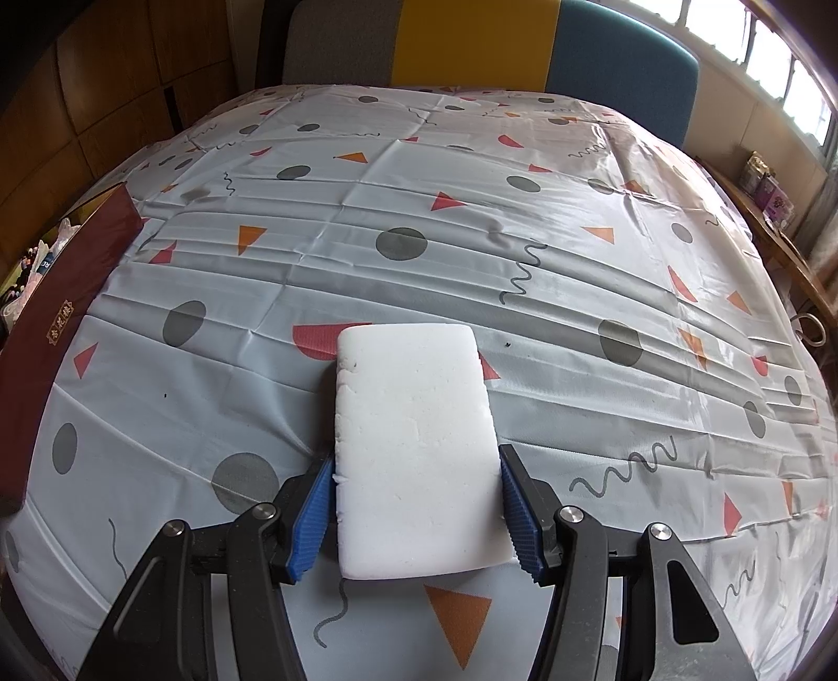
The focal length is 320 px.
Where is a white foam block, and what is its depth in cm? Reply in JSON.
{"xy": [417, 462], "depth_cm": 10.3}
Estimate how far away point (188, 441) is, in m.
0.114
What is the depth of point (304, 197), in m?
0.208
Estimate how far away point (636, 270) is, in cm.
18.7
